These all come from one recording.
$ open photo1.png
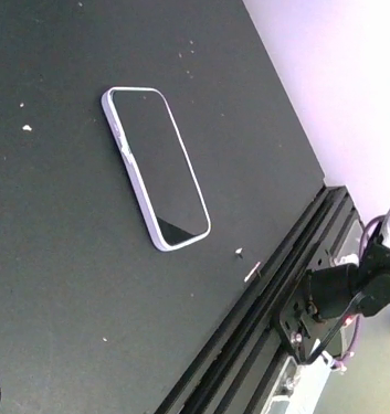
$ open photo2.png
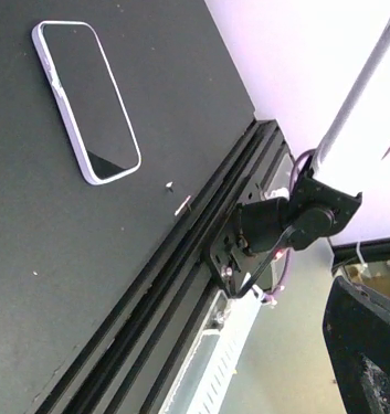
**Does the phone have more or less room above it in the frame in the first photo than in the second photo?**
more

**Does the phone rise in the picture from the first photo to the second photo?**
yes

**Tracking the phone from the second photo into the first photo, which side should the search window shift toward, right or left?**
right

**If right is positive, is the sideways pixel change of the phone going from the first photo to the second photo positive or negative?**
negative

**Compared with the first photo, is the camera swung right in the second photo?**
yes

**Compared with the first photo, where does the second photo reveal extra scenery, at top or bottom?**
bottom

